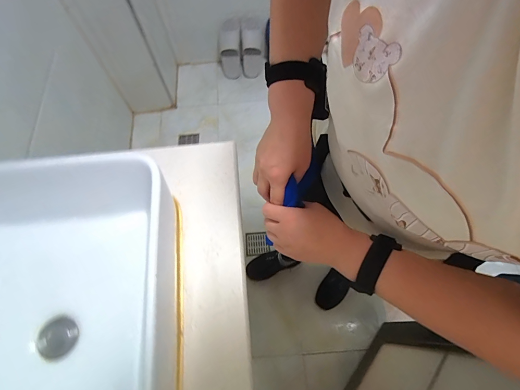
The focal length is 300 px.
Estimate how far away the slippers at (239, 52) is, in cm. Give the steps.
Edges: (236, 17), (236, 79)
Actual size ≈ 31.7 cm
Size in the image = 79 - 17 = 62 px
Distance = focal length · actual size / size in the image = 300 · 31.7 / 62 = 153.4 cm
